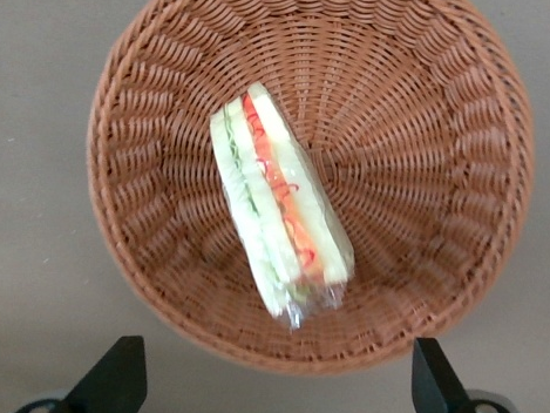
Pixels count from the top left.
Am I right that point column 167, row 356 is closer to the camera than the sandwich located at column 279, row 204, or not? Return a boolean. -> False
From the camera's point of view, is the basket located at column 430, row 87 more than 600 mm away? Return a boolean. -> False
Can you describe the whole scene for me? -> A round, brown woven basket sits on a plain grey surface, seen from above. Inside it is a sandwich on white bread in clear wrapping, with red and green showing in the filling. Two dark gripper fingers poke in at the bottom corners of the view.
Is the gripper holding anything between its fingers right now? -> No, it's empty.
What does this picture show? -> A plastic-wrapped white-bread sandwich lies in a round brown woven basket on a grey surface, with two black gripper fingers at the bottom edge.
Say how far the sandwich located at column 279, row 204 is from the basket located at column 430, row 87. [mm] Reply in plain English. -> The distance is about 150 mm.
